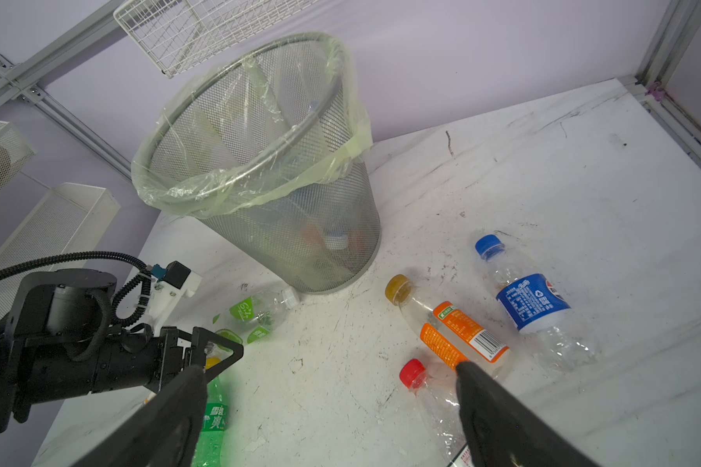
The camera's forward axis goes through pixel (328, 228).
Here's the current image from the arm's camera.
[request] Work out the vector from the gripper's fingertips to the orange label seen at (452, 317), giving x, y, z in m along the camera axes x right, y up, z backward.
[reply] 0.147, -0.049, -0.212
